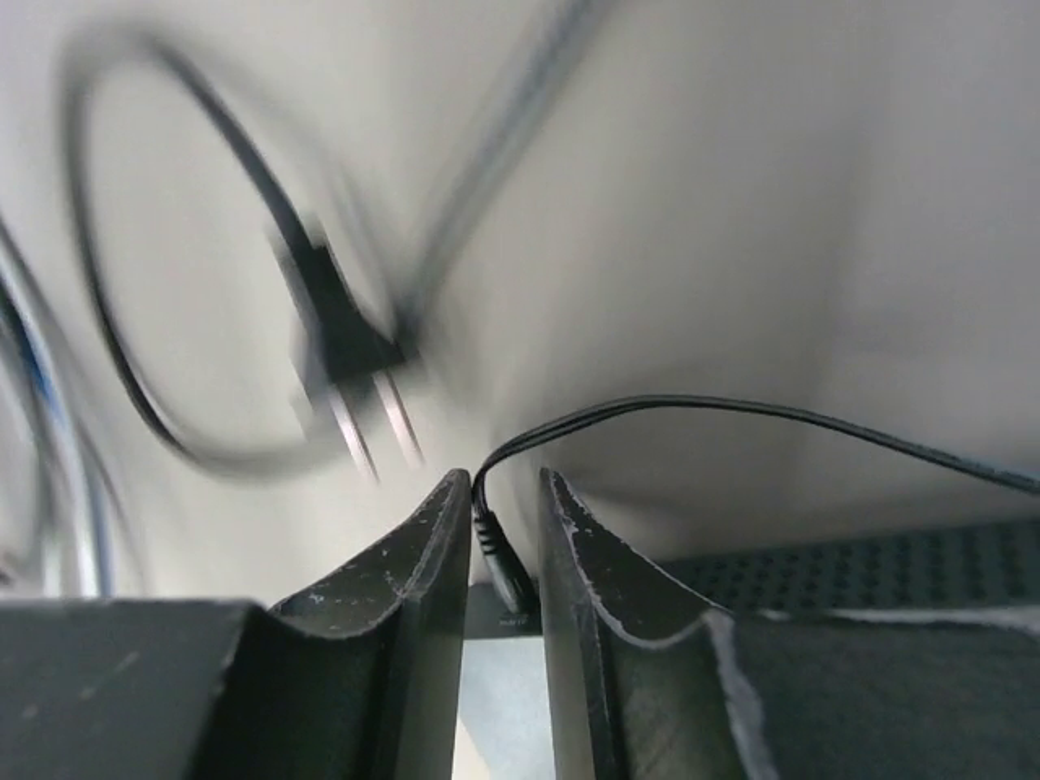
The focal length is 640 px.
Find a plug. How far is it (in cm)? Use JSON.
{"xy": [348, 358], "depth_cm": 13.9}
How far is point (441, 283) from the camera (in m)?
0.147
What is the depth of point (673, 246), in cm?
11.8
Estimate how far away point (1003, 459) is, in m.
0.104
